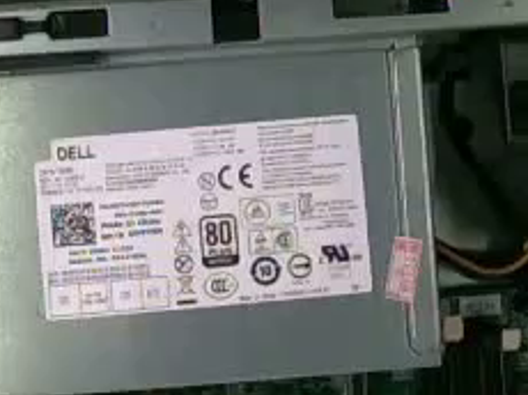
1. how wide the power supply label is?
A gripper closing on the power supply label needs an opening of about 0.042 m.
2. Along its longest axis, how long is the power supply label?
The estimate for the length of the power supply label is 0.076 m.
